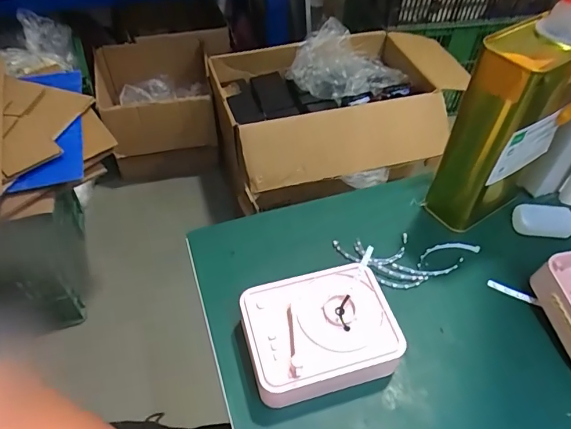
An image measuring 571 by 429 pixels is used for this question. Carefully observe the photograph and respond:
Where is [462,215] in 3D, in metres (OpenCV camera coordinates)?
(0.193, 0.001, 0.479)

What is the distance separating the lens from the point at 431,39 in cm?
152.9

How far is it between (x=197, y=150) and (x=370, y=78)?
60.6cm

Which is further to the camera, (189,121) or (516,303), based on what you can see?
(189,121)

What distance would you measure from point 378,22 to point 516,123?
4.068 feet

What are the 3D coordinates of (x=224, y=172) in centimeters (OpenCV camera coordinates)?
(-21.5, -14.8, 157.4)

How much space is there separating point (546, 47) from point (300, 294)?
12.02 inches

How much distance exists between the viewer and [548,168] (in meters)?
0.492

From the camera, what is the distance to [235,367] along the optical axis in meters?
0.391

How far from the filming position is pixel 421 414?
0.368 m

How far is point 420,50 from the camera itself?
1.544 m

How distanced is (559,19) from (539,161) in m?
0.160

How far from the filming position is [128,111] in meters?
1.357

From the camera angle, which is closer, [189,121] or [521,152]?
[521,152]

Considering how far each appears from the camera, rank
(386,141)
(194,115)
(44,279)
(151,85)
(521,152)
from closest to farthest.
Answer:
(521,152) < (44,279) < (386,141) < (194,115) < (151,85)

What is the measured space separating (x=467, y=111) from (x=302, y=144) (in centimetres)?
77.1

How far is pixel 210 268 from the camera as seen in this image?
0.461 metres

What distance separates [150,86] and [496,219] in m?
1.360

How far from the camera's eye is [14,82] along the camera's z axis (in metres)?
1.107

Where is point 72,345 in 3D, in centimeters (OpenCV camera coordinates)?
(-62.4, 38.5, 129.7)

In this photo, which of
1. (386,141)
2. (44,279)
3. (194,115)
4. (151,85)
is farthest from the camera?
(151,85)

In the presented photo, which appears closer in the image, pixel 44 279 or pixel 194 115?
pixel 44 279

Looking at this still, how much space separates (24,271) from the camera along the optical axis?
1.025m
